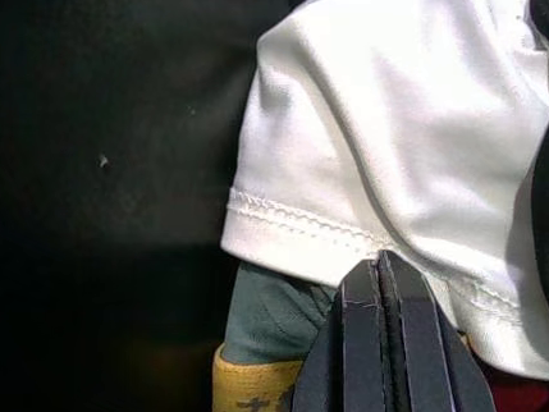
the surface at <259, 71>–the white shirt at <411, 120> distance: 5.2cm
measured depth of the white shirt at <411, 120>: 11.8cm
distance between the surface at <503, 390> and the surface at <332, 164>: 6.7cm
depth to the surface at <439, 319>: 8.3cm
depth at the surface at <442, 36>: 12.1cm
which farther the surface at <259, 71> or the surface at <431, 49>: The surface at <259, 71>
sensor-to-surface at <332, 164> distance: 12.7cm
